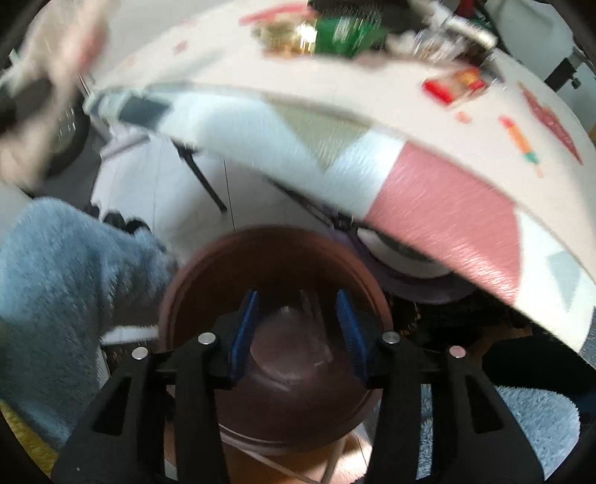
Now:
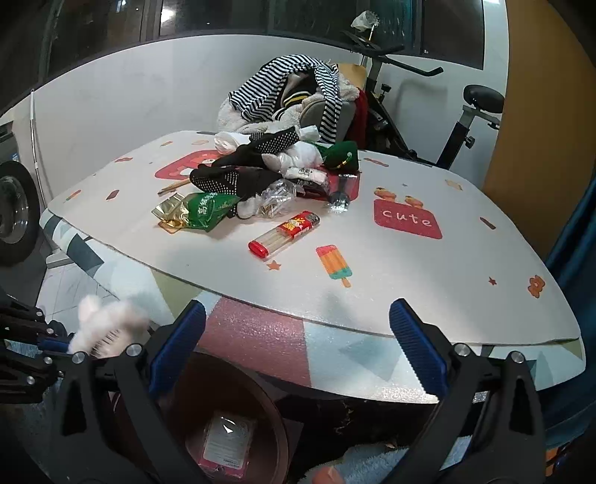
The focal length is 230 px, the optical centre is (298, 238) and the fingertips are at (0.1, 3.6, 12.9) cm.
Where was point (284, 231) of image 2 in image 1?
[461, 82]
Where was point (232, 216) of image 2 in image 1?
[378, 50]
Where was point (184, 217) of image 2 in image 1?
[305, 45]
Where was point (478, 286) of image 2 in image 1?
out of view
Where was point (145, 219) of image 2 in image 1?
[242, 50]
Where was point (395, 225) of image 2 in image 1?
[550, 128]
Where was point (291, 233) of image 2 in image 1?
[471, 87]
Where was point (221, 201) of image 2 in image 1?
[370, 27]
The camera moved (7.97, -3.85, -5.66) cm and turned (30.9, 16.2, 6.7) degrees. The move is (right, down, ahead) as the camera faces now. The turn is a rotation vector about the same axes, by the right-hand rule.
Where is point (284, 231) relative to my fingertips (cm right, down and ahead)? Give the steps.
In image 1: (461, 82)
Lens distortion: too large to triangulate
Estimated depth ≈ 22.7 cm
Right of the camera = (x - centre x) · depth / focal length = (284 - 298) · 22.7 / 230 = -1.4 cm
Down from the camera = (y - centre y) · depth / focal length = (231 - 238) · 22.7 / 230 = -0.7 cm
From the fingertips = (right, down, depth) - fingertips = (-1.4, -0.7, 22.7) - (0.1, 3.6, 12.9) = (-1.5, -4.3, 9.8) cm
Would closing now pinch that exact spot? no
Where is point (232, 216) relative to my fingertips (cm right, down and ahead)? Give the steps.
In image 1: (378, 50)
Lens distortion: too large to triangulate
Estimated depth ≈ 25.8 cm
Right of the camera ≈ -7.7 cm
Down from the camera ≈ -2.6 cm
From the fingertips = (right, down, depth) - fingertips = (-7.7, -2.6, 25.8) - (0.1, 3.6, 12.9) = (-7.8, -6.2, 12.9) cm
Would closing now pinch that exact spot? no
